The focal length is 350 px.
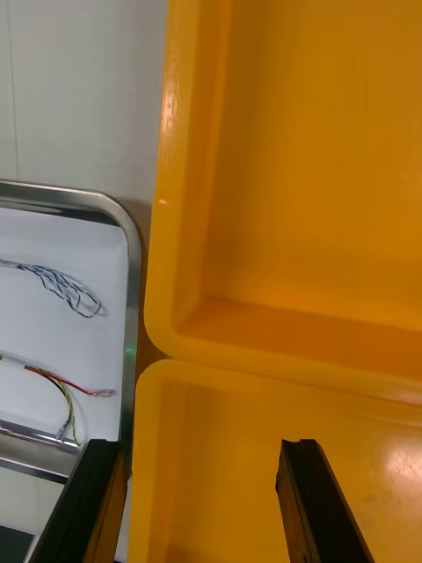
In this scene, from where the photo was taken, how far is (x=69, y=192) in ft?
0.81

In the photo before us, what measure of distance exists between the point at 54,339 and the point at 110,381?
61 mm

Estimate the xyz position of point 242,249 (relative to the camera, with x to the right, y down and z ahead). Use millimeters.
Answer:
(28, -23, 249)

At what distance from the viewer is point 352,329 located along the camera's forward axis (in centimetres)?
23.3

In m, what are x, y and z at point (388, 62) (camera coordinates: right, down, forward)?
(0.108, -0.129, 0.202)

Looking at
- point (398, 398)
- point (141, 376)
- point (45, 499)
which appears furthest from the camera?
point (45, 499)

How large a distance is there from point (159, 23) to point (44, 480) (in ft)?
1.39

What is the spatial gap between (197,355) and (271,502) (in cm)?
19.1

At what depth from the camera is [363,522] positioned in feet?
0.95

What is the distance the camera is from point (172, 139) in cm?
17.7

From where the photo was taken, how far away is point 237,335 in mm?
212

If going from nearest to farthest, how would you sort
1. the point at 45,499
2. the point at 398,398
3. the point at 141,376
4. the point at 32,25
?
the point at 398,398 → the point at 141,376 → the point at 32,25 → the point at 45,499

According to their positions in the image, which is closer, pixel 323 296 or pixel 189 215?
pixel 189 215

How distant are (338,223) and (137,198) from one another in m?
0.14

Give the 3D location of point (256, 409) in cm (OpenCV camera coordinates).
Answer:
(4.3, 10.4, 28.1)

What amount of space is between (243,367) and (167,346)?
1.82 inches

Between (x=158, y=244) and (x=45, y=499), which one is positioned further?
(x=45, y=499)

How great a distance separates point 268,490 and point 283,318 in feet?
0.55

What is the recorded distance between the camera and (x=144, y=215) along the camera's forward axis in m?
0.26

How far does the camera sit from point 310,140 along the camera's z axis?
0.724ft

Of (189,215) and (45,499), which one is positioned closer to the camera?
(189,215)

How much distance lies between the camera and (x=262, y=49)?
8.35 inches

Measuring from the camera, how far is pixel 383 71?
0.20 m
